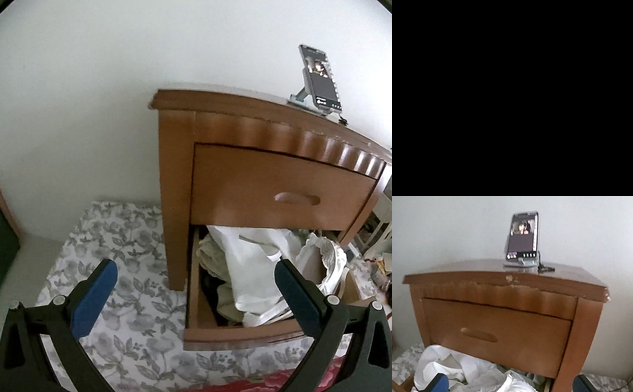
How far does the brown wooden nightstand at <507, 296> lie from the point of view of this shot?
25 cm
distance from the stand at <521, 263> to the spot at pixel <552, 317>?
15 cm
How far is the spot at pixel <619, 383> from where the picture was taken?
50 cm
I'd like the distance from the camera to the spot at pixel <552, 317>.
23 cm
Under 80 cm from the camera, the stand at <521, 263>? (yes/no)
yes
